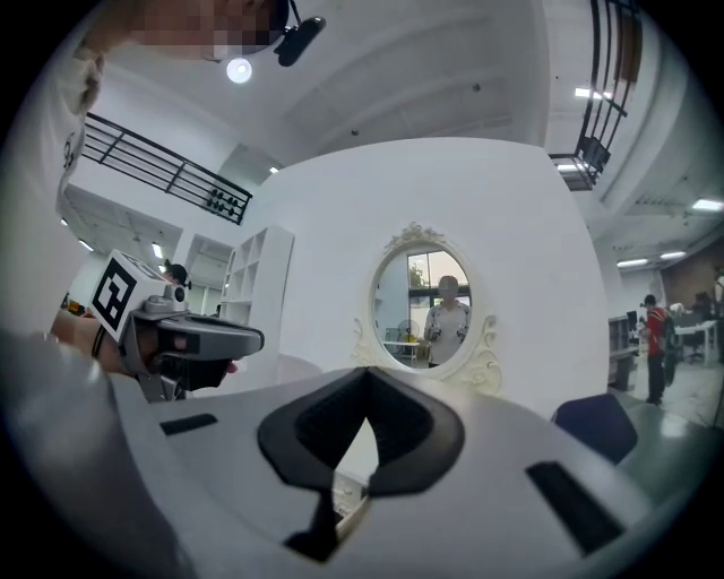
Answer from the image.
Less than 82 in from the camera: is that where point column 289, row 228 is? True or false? true
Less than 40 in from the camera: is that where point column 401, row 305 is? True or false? true
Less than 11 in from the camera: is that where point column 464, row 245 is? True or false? false
